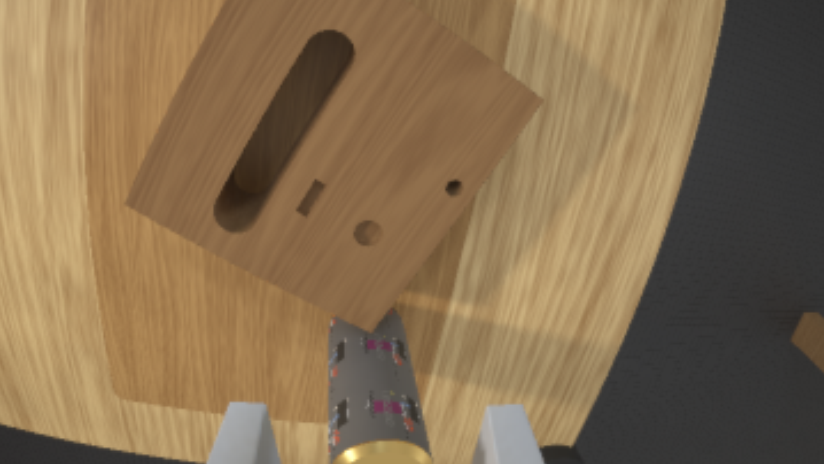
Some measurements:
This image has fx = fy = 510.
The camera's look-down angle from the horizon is 64°.
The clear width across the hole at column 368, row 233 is 1.5 cm.
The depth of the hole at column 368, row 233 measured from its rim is 0.5 cm.
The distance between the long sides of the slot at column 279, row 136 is 2.4 cm.
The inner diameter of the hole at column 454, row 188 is 0.9 cm.
